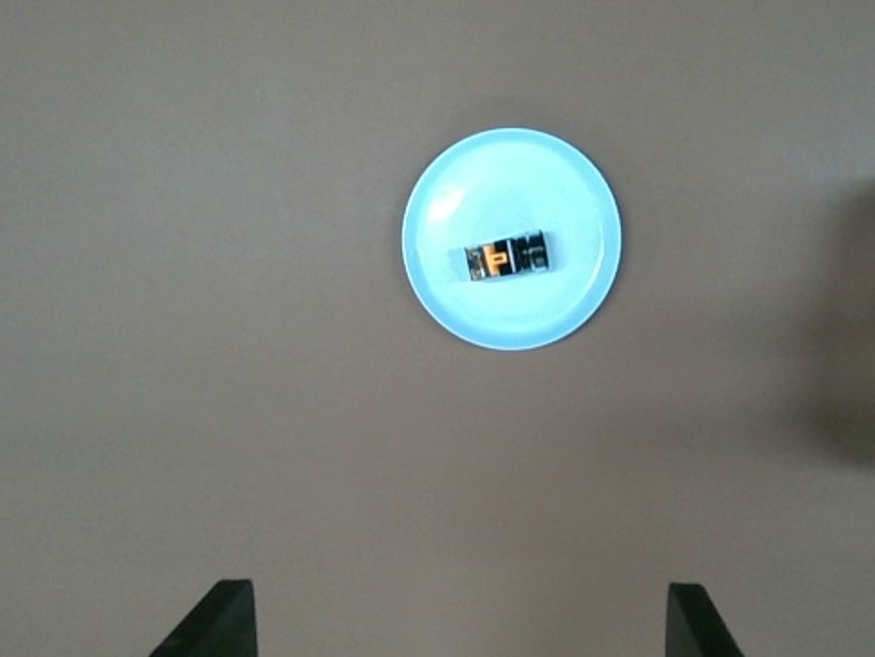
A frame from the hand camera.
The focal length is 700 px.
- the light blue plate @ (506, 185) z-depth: 59 centimetres
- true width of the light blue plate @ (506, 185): 18 centimetres
